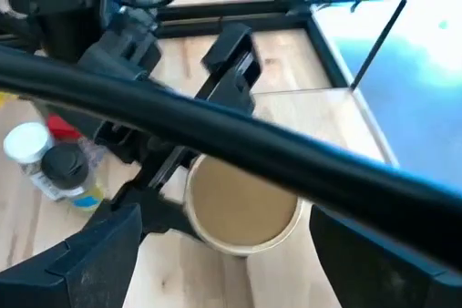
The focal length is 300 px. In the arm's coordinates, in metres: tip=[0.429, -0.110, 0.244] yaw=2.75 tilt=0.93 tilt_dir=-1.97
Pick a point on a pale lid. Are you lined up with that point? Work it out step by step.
Pale lid: at (28, 141)
Going straight down, the gripper lands at: (206, 307)
Error right in the image ≈ -0.185 m
Error up in the image ≈ 0.141 m
Image right, in the arm's axes = (cos(yaw), sin(yaw)) = (cos(2.75), sin(2.75)) = (-0.924, 0.382)
Image up, in the arm's axes = (-sin(yaw), cos(yaw)) = (-0.382, -0.924)
Move = error right × image right + error up × image up = -0.185 × (-0.924, 0.382) + 0.141 × (-0.382, -0.924) = (0.117, -0.201) m
New position = tip + move = (0.429, -0.110) + (0.117, -0.201) = (0.546, -0.311) m
Length of the move = √(0.117² + (-0.201)²) = 0.233 m
Lined up (within 0.02 m)? 0.233 ≥ 0.02, so no
